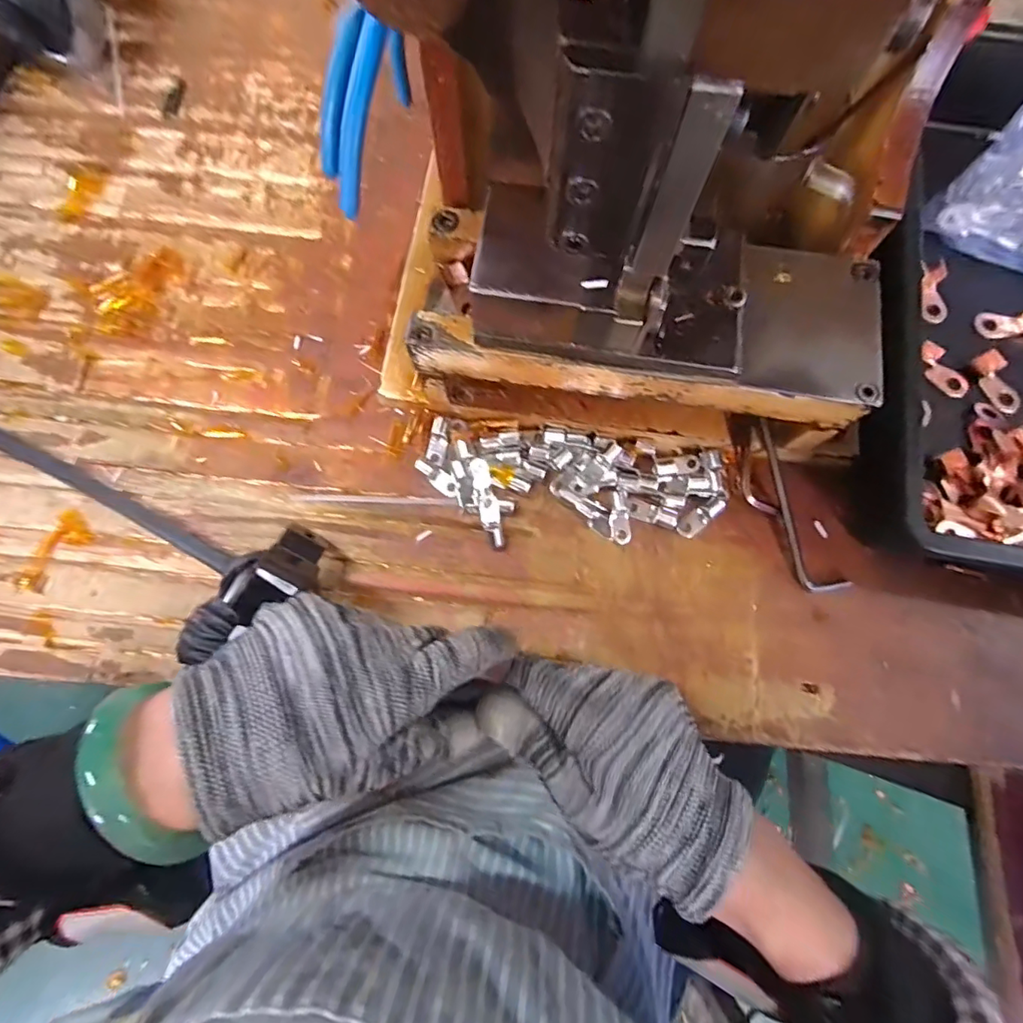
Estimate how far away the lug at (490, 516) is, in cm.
31.6
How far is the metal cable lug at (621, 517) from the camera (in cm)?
31.9
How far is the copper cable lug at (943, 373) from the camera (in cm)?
33.8
